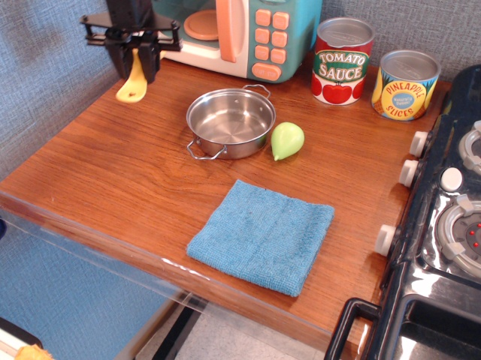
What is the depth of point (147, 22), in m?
0.456
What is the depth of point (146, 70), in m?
0.485
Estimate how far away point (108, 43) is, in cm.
46.4
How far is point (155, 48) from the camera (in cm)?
47.0
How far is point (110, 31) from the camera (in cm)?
46.6
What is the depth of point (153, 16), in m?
0.462
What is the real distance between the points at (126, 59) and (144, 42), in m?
0.043
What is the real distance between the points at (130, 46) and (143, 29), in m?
0.032
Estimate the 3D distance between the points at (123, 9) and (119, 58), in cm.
5.7
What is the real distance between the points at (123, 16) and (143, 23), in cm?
2.1
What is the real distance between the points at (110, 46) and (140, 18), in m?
0.045
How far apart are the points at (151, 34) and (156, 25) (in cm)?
1.3
